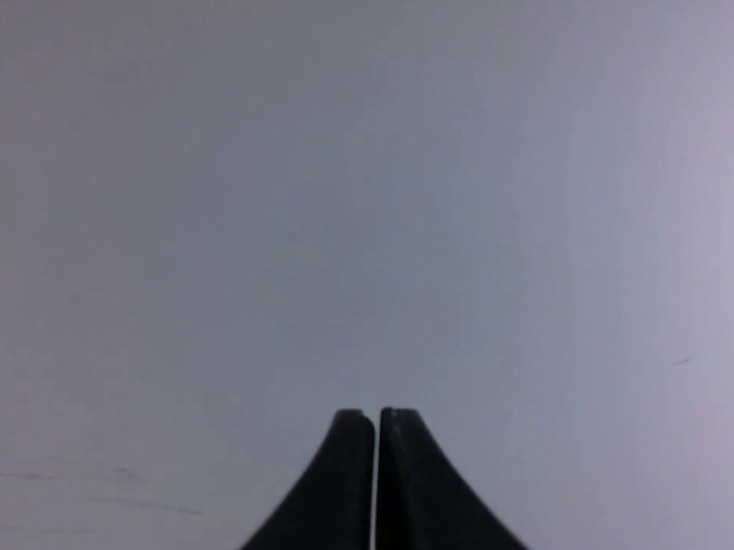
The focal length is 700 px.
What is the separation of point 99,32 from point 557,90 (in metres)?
0.187

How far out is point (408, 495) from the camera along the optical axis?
0.085 meters

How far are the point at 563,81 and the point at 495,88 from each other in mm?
29

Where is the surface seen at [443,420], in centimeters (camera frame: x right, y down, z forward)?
(3.1, 5.8, 27.8)

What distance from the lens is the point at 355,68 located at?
285 millimetres

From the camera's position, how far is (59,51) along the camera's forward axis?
0.279m

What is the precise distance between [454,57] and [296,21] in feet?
0.217

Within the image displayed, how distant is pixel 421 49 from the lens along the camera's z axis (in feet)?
0.944

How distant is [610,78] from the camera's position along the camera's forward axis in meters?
0.291

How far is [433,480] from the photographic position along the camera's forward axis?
89 mm

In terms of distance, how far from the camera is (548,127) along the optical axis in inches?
11.35

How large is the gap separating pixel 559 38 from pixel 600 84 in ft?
0.084

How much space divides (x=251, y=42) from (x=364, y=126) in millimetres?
57

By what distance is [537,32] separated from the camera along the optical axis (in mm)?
291

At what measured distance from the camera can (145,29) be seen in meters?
0.282

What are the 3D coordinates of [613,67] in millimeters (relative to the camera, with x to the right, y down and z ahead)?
(102, -86, 292)

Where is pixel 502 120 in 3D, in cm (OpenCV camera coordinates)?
(5.5, -6.3, 28.7)

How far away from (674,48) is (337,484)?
0.273 meters
